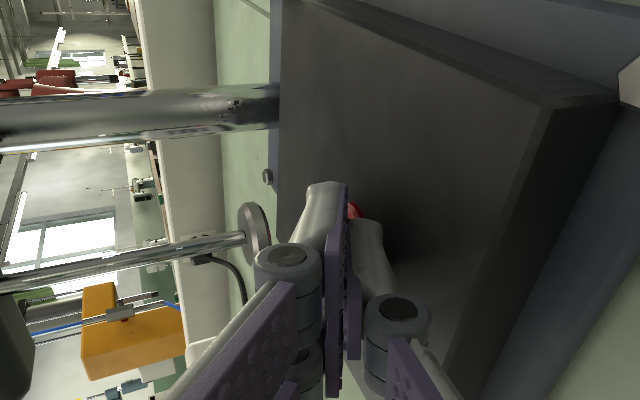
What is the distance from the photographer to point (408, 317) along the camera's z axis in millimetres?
90

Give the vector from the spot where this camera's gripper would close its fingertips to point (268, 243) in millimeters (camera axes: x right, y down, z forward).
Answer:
(-25, -6, 7)

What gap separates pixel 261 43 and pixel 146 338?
0.924m

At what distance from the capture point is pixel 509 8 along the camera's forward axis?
10.7 centimetres

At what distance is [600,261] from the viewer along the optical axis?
0.096 metres

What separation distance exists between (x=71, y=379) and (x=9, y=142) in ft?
13.649

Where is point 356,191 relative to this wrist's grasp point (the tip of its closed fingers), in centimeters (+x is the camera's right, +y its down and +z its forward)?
(0.5, -2.3, 1.9)

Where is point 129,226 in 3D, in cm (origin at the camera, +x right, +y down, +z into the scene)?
(-243.4, 33.9, 529.6)

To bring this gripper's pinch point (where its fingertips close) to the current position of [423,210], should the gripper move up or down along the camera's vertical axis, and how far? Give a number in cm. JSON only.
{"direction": "up", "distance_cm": 1.7}

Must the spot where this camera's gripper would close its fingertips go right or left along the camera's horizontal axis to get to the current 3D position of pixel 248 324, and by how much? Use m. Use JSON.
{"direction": "left", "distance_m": 0.020}

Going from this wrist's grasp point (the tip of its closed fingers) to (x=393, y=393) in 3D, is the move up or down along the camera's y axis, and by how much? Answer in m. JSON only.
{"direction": "down", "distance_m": 0.019}

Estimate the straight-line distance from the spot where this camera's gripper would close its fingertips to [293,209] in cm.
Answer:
9.1

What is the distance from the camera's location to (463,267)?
0.341 ft

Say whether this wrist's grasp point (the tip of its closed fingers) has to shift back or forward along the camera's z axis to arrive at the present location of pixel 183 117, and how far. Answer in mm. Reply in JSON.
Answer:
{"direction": "forward", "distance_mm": 92}

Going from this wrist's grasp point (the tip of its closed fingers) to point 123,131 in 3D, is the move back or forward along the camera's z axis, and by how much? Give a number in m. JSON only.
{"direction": "forward", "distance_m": 0.083}

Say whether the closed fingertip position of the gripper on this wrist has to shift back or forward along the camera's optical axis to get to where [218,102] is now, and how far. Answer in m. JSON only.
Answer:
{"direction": "forward", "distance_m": 0.098}

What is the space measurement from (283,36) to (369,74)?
7.8 centimetres

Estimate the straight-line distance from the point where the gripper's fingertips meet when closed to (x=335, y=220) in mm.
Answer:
27

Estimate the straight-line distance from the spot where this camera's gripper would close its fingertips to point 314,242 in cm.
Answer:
3.5

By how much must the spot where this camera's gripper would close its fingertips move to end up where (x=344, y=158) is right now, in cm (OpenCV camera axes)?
(0.1, -3.6, 2.3)
